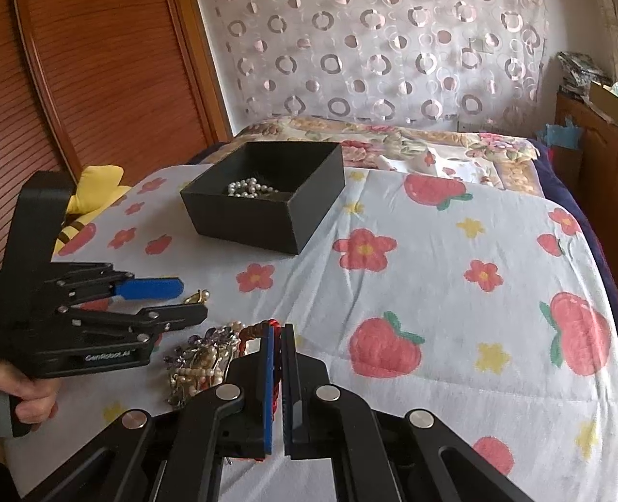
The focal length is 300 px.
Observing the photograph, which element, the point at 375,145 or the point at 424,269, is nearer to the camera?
the point at 424,269

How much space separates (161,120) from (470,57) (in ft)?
5.875

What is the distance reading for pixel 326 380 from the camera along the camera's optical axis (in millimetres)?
89

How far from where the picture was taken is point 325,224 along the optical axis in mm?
293

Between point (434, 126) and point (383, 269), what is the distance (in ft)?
6.357

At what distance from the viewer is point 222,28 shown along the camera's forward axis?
5.537 ft

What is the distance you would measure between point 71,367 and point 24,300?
44 millimetres

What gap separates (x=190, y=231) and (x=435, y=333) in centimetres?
26.9

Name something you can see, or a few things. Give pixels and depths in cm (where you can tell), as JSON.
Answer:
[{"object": "thin curtain", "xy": [375, 30], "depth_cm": 147.2}, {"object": "brown wooden door", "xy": [40, 77]}, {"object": "bed", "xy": [448, 272], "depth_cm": 22.4}]

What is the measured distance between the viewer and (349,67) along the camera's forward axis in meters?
1.700

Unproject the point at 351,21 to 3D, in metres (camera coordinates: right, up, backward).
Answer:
(0.315, 1.452, -1.473)

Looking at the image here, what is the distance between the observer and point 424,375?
163 mm

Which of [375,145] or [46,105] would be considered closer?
[46,105]

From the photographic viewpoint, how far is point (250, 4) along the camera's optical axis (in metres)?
1.520

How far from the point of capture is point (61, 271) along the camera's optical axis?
179 mm

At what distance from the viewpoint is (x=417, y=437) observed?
0.194 feet

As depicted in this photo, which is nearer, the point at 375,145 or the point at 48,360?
the point at 48,360

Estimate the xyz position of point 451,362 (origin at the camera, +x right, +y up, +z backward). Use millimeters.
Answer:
(92, -69, -166)
